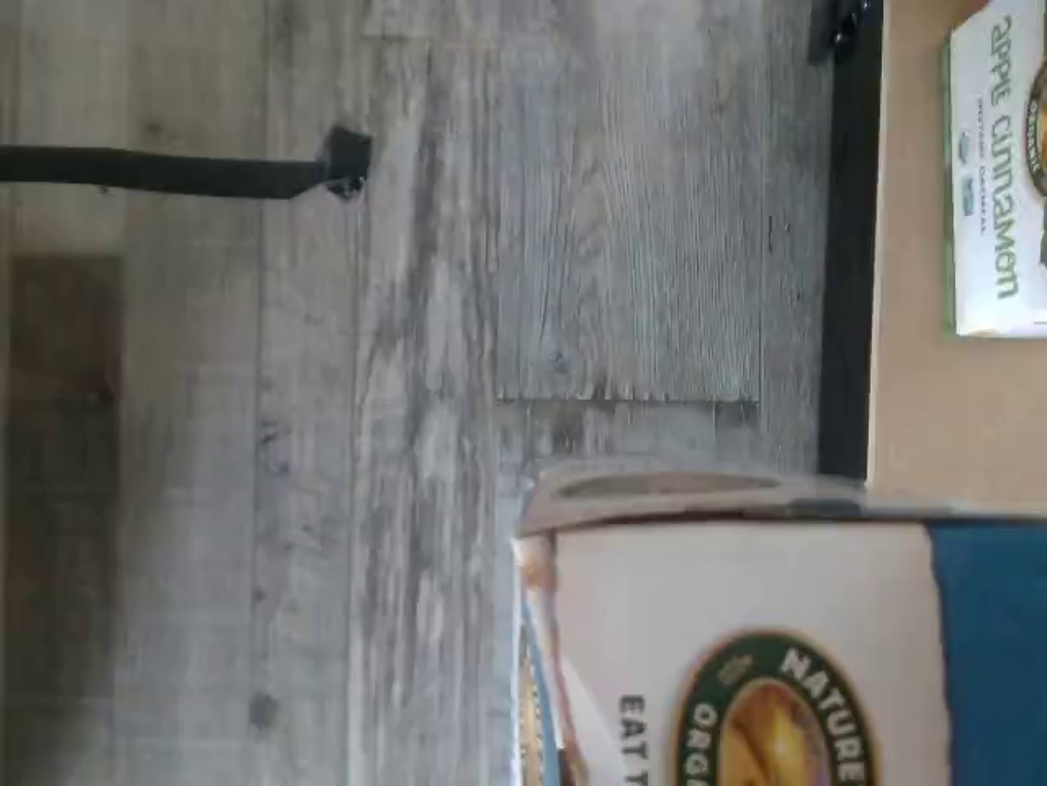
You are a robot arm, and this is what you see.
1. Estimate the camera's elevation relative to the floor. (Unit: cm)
It's 49.1 cm up.
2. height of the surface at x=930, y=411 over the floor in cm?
Its height is 7.7 cm.
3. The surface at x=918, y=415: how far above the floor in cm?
It's 7.7 cm up.
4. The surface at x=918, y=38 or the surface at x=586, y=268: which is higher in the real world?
The surface at x=918, y=38 is higher.
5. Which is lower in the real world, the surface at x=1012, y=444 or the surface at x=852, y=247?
The surface at x=852, y=247 is lower.
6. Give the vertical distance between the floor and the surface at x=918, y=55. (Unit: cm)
Its height is 8.1 cm.
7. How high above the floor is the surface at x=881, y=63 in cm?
It's 7.8 cm up.
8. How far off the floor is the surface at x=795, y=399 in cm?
It's 0.0 cm up.
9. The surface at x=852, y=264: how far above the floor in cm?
It's 4.9 cm up.
